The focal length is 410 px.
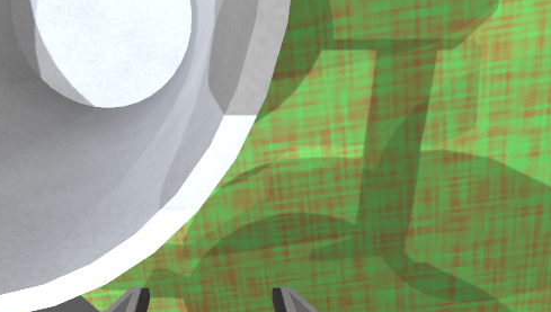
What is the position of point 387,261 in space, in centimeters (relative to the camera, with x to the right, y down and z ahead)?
(3.6, 3.6, 14.5)

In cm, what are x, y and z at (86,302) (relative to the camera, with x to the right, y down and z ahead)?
(-6.7, 5.2, 13.5)

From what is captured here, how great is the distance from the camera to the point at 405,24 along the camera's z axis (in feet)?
0.416

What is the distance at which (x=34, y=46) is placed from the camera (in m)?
0.110

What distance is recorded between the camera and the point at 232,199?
13.3 centimetres

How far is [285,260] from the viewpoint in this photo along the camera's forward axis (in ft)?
0.461

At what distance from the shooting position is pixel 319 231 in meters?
0.139

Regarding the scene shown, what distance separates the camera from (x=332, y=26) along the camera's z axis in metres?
0.124

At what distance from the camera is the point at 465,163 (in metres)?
0.140

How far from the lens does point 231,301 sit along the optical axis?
0.466ft

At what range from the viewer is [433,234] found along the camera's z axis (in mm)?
145
